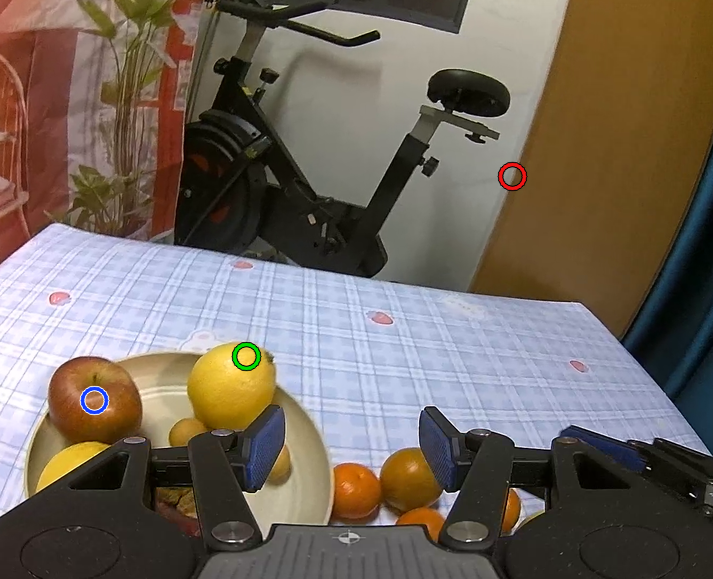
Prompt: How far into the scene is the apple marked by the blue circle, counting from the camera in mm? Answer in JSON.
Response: {"answer_mm": 179}

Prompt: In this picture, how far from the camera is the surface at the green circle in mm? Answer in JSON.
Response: {"answer_mm": 238}

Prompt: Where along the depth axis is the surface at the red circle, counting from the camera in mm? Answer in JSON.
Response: {"answer_mm": 615}

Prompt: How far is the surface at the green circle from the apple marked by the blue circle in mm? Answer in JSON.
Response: {"answer_mm": 98}

